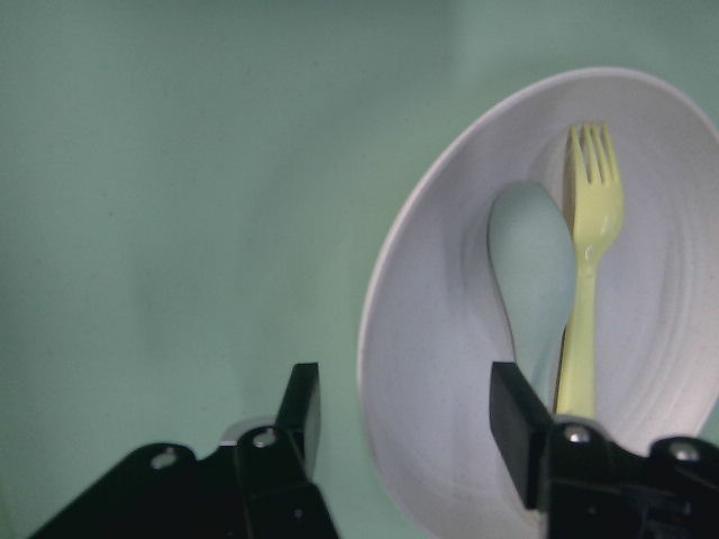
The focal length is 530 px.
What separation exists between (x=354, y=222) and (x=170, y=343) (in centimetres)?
7.2

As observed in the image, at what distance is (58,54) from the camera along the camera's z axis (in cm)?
14.0

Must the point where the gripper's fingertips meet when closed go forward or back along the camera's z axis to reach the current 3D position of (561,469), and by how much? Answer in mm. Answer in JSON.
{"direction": "back", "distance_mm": 62}

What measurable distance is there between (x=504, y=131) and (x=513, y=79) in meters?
0.029

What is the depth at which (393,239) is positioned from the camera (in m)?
0.169

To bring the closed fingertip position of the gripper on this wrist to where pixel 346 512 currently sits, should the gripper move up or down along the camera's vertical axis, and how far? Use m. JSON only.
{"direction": "down", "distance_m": 0.059}

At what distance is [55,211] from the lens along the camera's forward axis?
0.147 metres

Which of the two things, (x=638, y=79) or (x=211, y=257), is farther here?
(x=638, y=79)

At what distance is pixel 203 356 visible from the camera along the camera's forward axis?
6.80 inches

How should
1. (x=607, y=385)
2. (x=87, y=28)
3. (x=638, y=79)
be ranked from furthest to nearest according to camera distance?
(x=607, y=385), (x=638, y=79), (x=87, y=28)

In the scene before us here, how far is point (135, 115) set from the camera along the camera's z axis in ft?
0.495

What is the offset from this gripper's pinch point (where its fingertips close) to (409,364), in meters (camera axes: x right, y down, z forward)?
(0.004, -0.002, 0.038)

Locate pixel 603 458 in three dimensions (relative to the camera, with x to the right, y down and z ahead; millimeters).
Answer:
(46, 37, 103)

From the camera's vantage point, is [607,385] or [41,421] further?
[607,385]

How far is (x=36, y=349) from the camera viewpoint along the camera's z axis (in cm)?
15.2

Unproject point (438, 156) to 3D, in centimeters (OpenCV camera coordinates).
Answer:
(2.6, -4.1, 19.3)

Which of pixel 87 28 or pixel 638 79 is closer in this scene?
pixel 87 28

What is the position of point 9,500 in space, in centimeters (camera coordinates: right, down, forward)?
(-10.7, 7.0, 15.6)

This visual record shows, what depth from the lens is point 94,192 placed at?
150mm

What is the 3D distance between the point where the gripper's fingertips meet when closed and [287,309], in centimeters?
5.1

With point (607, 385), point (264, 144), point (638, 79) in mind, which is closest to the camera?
point (264, 144)

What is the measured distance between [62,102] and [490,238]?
0.473ft

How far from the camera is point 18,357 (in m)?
0.151

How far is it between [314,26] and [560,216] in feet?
0.371

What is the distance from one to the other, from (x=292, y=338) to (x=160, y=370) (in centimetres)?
4.4

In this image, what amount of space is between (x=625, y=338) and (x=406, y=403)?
120 mm

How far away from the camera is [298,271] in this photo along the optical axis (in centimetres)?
17.9
